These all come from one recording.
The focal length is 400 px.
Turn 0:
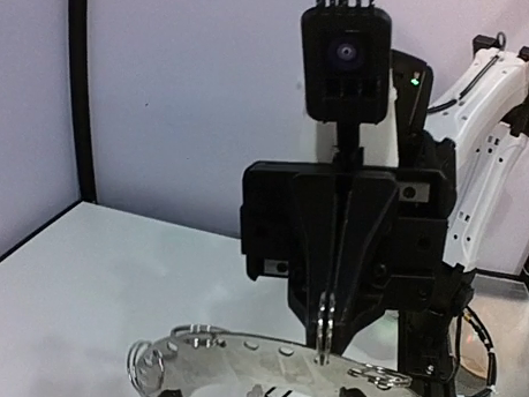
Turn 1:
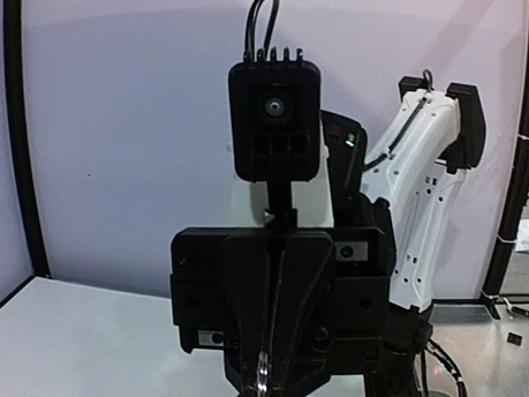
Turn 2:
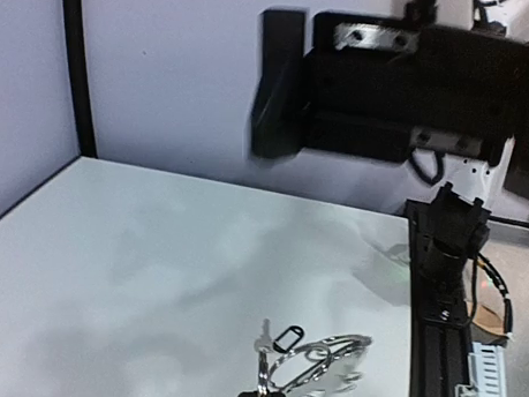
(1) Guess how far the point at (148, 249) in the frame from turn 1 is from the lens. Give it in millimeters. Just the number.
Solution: 791
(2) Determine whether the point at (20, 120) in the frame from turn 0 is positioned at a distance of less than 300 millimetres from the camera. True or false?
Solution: False.
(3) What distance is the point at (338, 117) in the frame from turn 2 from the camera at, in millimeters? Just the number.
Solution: 179
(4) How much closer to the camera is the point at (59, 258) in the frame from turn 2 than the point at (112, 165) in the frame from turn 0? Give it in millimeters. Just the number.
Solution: 312
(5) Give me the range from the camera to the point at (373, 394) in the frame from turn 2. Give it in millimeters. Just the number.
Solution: 395
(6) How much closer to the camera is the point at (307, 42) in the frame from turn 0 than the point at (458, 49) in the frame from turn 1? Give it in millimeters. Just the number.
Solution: 449
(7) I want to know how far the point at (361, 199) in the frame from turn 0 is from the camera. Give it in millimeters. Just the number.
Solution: 155
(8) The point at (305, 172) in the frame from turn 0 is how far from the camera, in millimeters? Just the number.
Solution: 177
